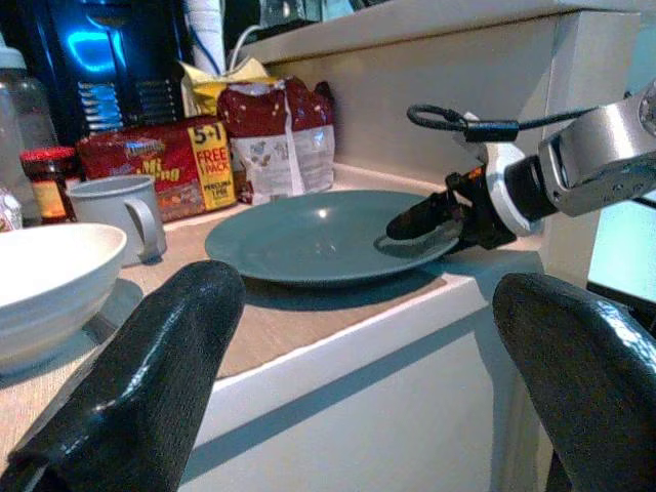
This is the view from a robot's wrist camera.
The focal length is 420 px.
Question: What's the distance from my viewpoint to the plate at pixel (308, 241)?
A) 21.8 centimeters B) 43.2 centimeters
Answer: B

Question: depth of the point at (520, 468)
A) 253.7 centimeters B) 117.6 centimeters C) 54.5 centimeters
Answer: C

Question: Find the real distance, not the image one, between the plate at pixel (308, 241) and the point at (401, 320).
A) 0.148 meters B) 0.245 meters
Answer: A

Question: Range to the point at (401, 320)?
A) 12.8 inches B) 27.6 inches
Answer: A

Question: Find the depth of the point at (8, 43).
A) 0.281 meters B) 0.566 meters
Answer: B

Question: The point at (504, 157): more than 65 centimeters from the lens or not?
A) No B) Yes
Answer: A

